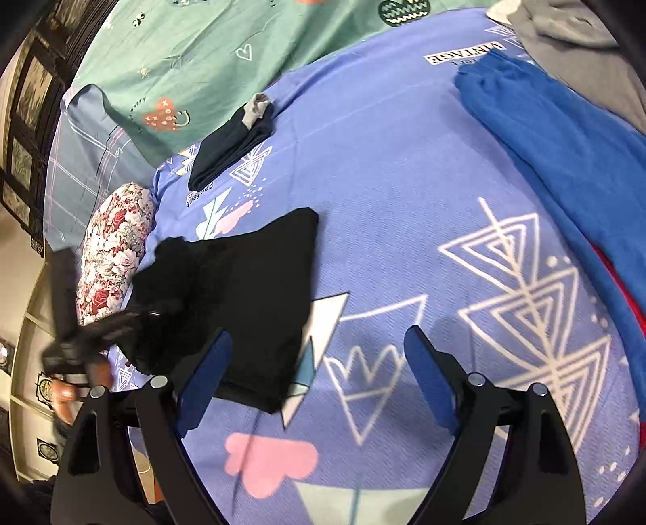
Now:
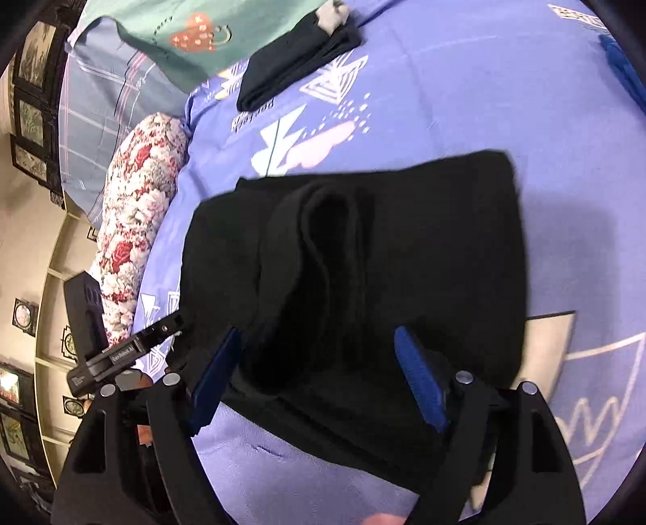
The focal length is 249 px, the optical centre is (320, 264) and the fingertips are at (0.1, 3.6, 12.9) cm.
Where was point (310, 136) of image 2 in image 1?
[229, 212]
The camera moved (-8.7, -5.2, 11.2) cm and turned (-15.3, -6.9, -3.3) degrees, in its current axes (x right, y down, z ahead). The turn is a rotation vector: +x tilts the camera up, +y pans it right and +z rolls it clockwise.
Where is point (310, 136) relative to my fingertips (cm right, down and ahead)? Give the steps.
In image 1: (229, 212)
Lens distortion: too large to triangulate
Depth ≈ 26.2 cm
Right of the camera ≈ -1.2 cm
Down from the camera ≈ -14.8 cm
From the fingertips = (right, down, depth) − fingertips = (-1.2, -14.8, 26.2) − (0.1, 3.6, 12.9) = (-1.3, -18.4, 13.3) cm
Would the fingertips close on that exact spot? no
